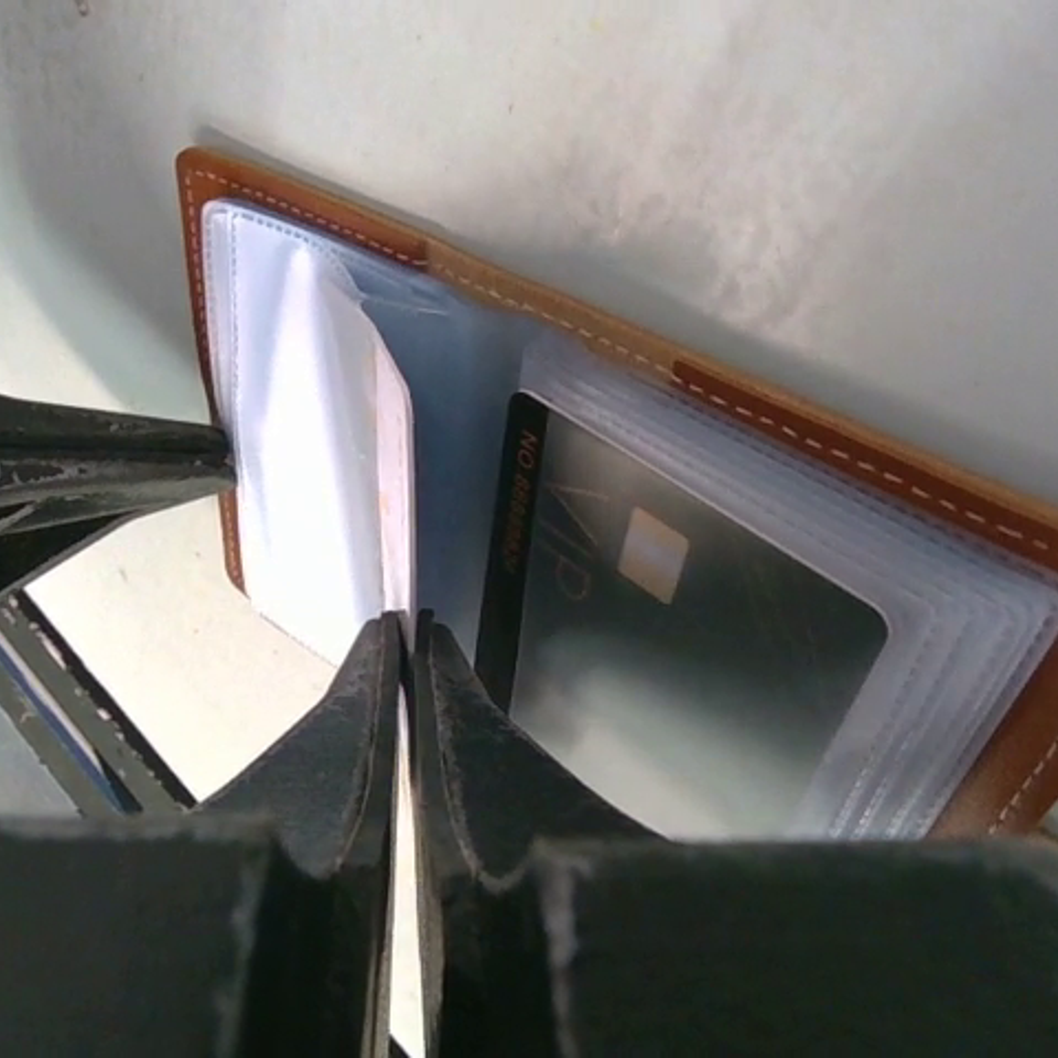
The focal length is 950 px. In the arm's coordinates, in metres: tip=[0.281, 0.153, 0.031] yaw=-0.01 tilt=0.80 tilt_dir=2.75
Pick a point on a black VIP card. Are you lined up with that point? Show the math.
Black VIP card: pixel (673, 649)
Spot straight below the gripper: (460, 599)
Gap right in the picture ≈ 0.037 m
Gap up in the picture ≈ 0.012 m (measured in the arm's xy plane; from this camera angle, the point appears below the landing spot)
Picture right, in the arm's axes = (cos(yaw), sin(yaw)) = (cos(-0.01), sin(-0.01)) = (1.000, -0.010)
Picture up, in the arm's axes = (-sin(yaw), cos(yaw)) = (0.010, 1.000)
Move = gap right · picture right + gap up · picture up = 0.037 · (1.000, -0.010) + 0.012 · (0.010, 1.000) = (0.037, 0.012) m
Goal = tip + move = (0.281, 0.153) + (0.037, 0.012) = (0.318, 0.165) m
Length of the move = √(0.037² + 0.012²) = 0.039 m
Lined up (within 0.02 m)? 0.039 ≥ 0.02, so no
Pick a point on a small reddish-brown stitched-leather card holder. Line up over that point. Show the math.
Small reddish-brown stitched-leather card holder: pixel (296, 252)
Spot straight below the gripper: (460, 599)
Gap right in the picture ≈ -0.040 m
Gap up in the picture ≈ 0.048 m
Picture right, in the arm's axes = (cos(yaw), sin(yaw)) = (cos(-0.01), sin(-0.01)) = (1.000, -0.010)
Picture up, in the arm's axes = (-sin(yaw), cos(yaw)) = (0.010, 1.000)
Move = gap right · picture right + gap up · picture up = -0.040 · (1.000, -0.010) + 0.048 · (0.010, 1.000) = (-0.040, 0.048) m
Goal = tip + move = (0.281, 0.153) + (-0.040, 0.048) = (0.241, 0.201) m
Length of the move = √((-0.040)² + 0.048²) = 0.062 m
Lined up already (within 0.02 m)? 0.062 ≥ 0.02, so no
